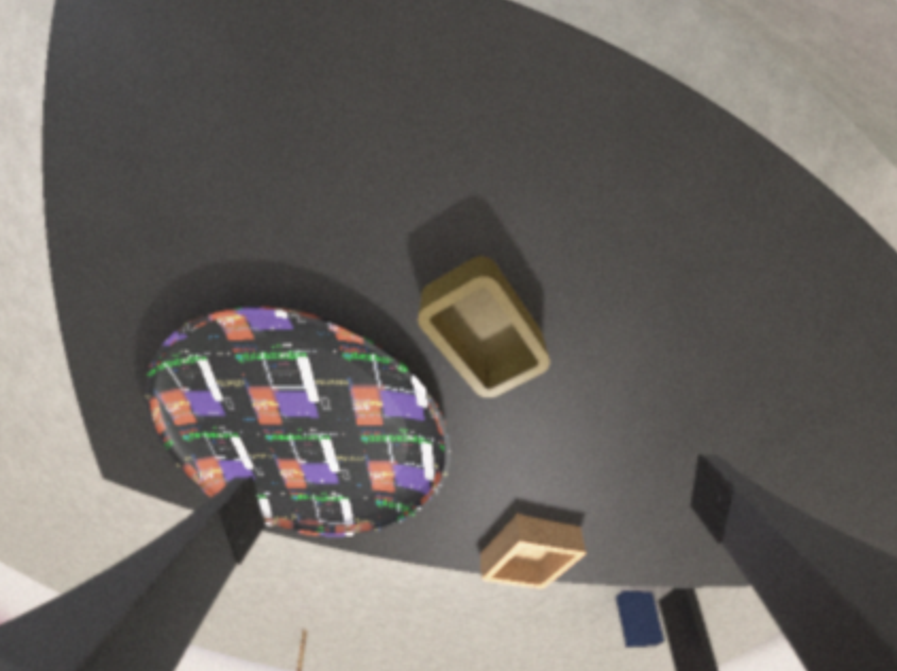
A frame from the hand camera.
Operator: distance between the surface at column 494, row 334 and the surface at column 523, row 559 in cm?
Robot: 30.0 cm
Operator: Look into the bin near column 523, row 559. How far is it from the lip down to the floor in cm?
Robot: 2.5 cm
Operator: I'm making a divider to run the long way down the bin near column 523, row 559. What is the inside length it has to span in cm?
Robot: 7.2 cm
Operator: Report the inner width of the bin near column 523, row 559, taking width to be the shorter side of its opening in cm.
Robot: 6.3 cm
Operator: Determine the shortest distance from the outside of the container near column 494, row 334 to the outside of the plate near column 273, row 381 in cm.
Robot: 3.0 cm
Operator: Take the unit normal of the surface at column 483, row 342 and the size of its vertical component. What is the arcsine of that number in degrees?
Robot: 89°
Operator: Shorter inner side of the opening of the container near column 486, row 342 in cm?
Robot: 4.0 cm
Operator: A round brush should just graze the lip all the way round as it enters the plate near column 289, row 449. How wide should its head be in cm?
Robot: 24.7 cm
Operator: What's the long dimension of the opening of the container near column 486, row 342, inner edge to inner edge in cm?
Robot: 6.7 cm
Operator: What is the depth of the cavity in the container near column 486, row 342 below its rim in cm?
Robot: 2.1 cm
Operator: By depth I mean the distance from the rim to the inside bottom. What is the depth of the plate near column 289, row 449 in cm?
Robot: 1.7 cm
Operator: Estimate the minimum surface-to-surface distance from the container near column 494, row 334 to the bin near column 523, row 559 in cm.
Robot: 18.1 cm
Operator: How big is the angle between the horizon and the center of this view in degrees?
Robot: 56°
